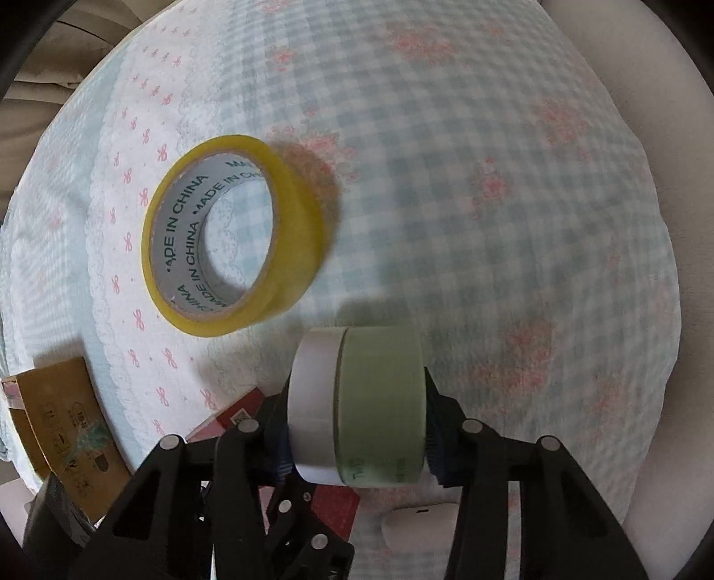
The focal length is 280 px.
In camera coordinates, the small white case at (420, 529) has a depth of 13.5 centimetres.
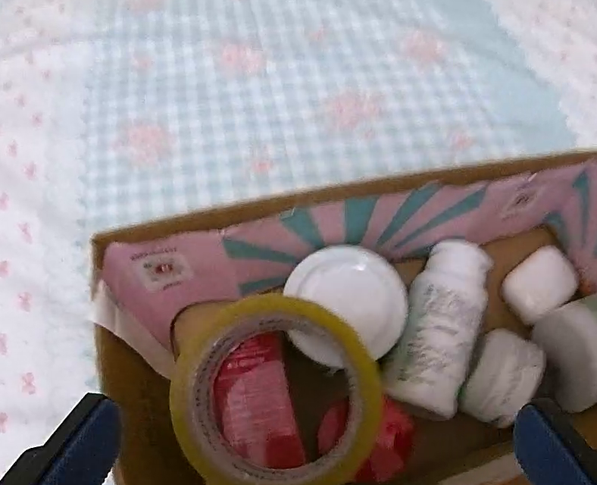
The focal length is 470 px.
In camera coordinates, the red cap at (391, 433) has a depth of 23.7 centimetres.
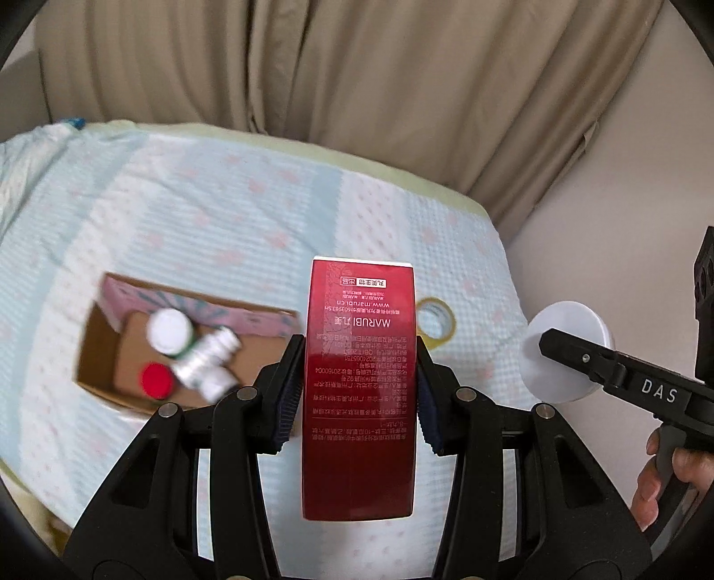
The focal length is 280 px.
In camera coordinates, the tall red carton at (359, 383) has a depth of 9.3 centimetres.
